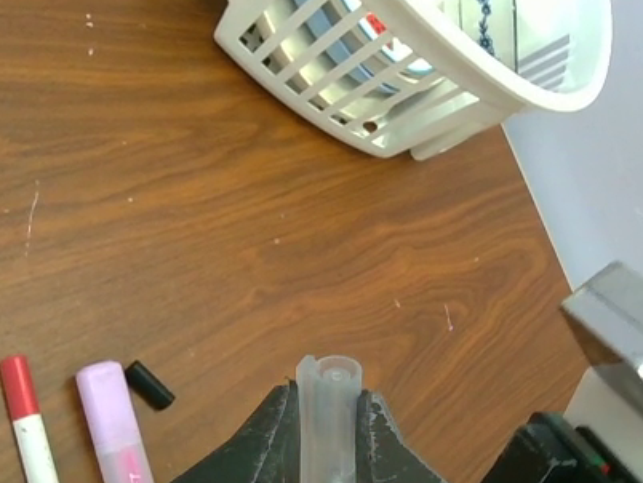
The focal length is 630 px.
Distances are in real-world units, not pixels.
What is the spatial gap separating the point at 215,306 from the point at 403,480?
32.3 cm

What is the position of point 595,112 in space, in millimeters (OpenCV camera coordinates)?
(308, -145, 695)

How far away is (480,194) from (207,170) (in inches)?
12.34

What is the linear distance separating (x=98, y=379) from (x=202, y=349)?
7.5 cm

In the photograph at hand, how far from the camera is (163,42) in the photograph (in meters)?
0.446

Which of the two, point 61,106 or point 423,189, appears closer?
point 61,106

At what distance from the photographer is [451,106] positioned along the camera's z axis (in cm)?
45.5

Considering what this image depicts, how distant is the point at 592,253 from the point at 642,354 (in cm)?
62.1

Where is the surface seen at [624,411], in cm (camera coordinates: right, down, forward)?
(9.5, 5.3, 18.6)

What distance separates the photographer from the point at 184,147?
42.6 centimetres

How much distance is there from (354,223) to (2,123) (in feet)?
0.830

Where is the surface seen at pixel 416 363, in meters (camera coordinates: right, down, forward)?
(0.077, 0.099, 0.494)

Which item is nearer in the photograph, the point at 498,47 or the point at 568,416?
the point at 568,416

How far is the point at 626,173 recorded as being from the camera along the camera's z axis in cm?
68.4

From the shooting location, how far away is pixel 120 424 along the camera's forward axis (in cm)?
32.0

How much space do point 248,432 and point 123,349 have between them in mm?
264

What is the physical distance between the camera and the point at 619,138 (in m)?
0.682

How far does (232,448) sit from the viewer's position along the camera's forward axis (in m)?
0.101

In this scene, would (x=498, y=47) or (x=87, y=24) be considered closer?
(x=87, y=24)

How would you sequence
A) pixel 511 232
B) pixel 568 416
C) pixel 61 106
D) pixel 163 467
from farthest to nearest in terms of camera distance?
pixel 511 232 → pixel 61 106 → pixel 163 467 → pixel 568 416

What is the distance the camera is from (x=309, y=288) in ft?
1.484

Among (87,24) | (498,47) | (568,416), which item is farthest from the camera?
(498,47)

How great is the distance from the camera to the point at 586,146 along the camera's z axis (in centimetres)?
70.9
